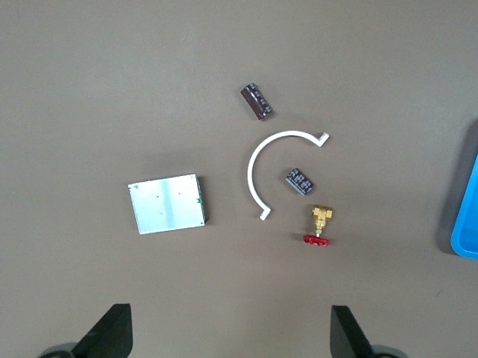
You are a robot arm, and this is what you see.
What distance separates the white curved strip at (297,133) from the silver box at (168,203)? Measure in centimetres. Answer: 26.9 cm
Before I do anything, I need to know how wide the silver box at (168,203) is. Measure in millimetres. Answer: 131 mm
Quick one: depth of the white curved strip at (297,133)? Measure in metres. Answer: 0.612 m
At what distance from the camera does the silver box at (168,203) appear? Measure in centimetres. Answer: 63.1 cm
